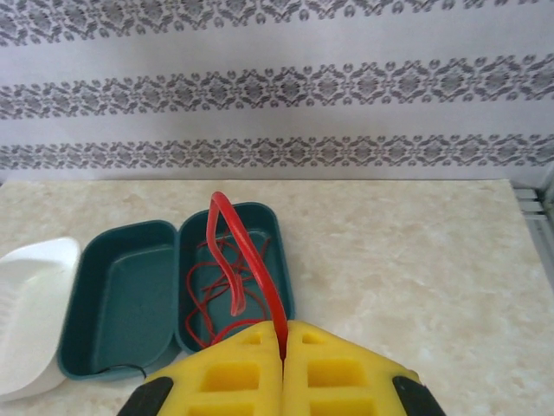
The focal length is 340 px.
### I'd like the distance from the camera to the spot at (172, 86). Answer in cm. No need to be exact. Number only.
56

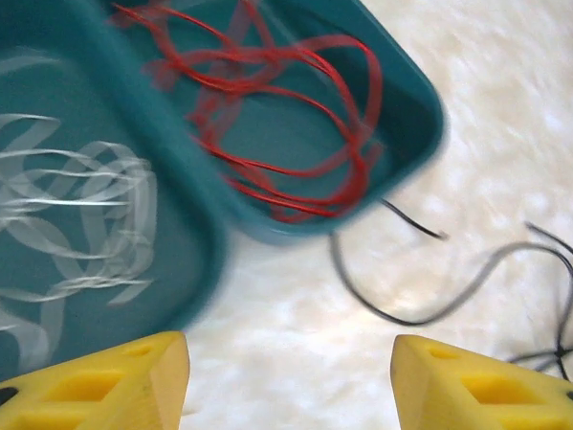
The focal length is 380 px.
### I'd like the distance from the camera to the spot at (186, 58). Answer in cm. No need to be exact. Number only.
28

